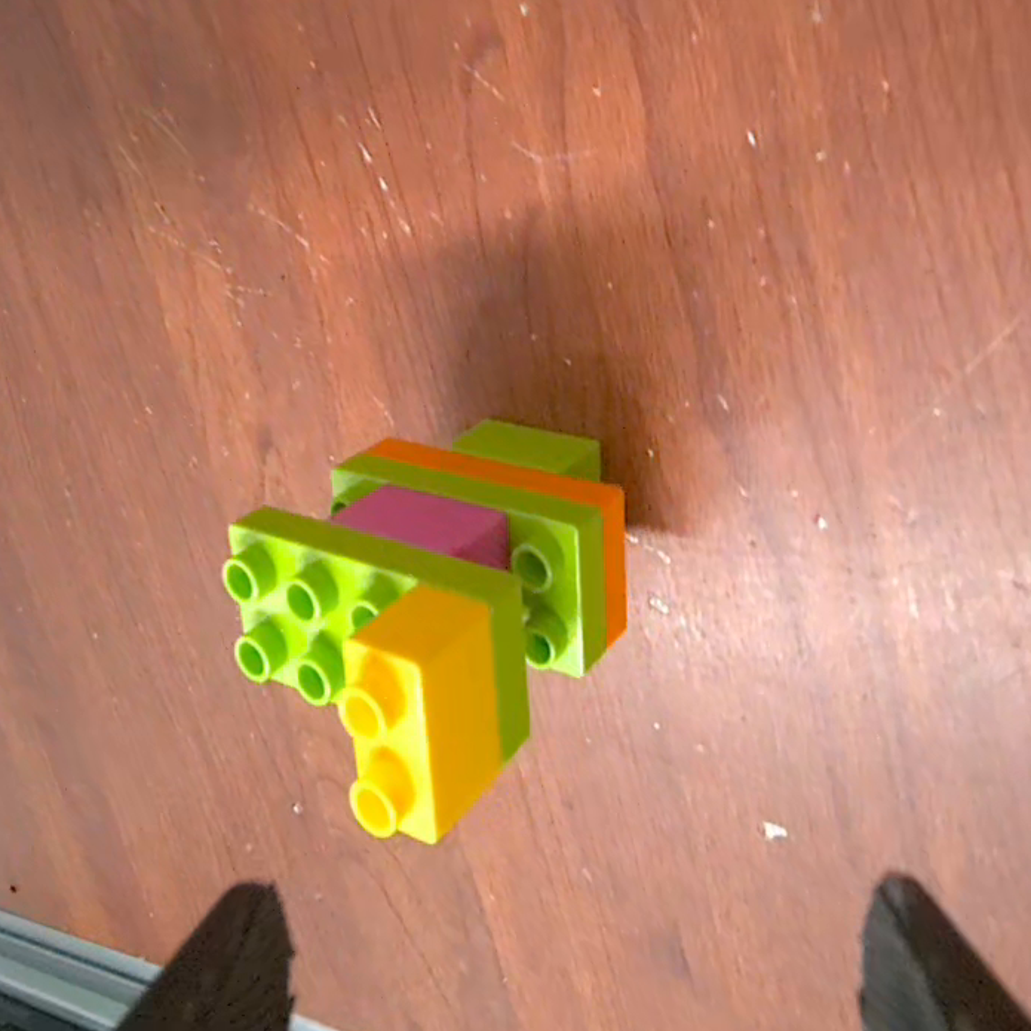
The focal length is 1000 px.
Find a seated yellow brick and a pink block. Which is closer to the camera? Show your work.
Seated yellow brick: at (414, 660), depth ≈ 15.5 cm
Pink block: at (414, 518), depth ≈ 19.5 cm
Compare the depths: 15.5 < 19.5
Answer: seated yellow brick
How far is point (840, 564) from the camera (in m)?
0.20
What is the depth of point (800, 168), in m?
0.19
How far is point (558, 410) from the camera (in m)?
0.23
